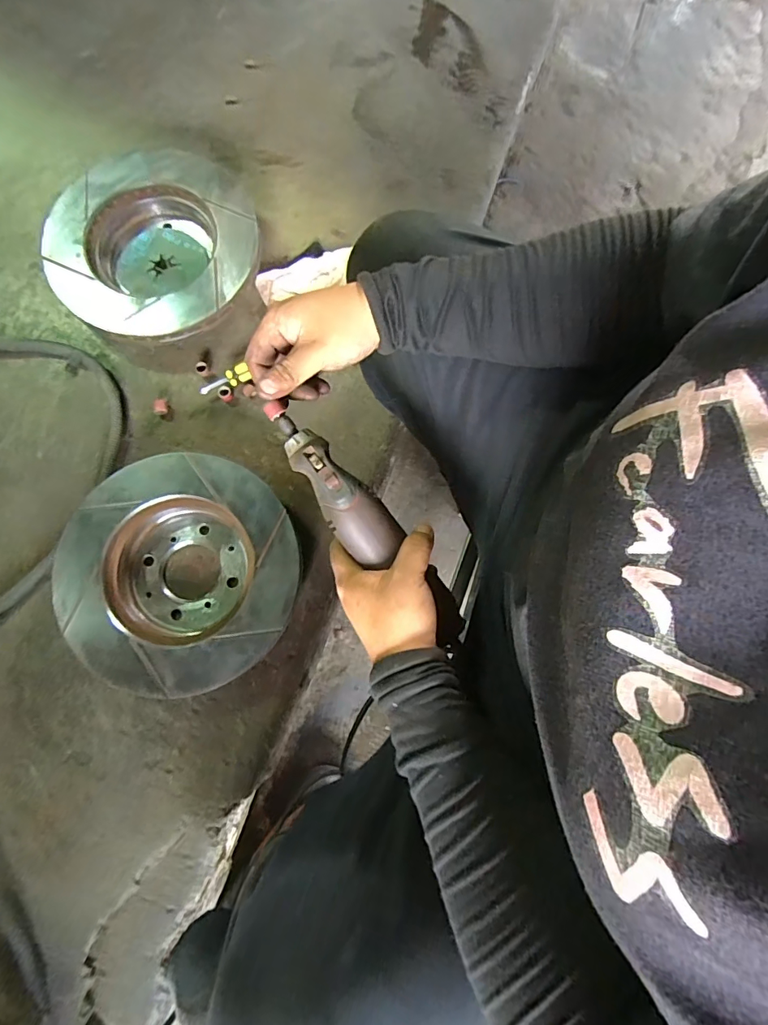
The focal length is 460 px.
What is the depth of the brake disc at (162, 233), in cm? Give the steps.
Edge pixels: (39, 244), (259, 244)
Real span ≈ 27.8 cm
Apparent span = 259 - 39 = 220 px
Depth = focal length * real span / apparent span = 460 * 27.8 / 220 = 58.1 cm
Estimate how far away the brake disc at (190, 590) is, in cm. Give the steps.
Edge pixels: (50, 577), (301, 577)
Real span ≈ 27.6 cm
Apparent span = 301 - 50 = 251 px
Depth = focal length * real span / apparent span = 460 * 27.6 / 251 = 50.6 cm
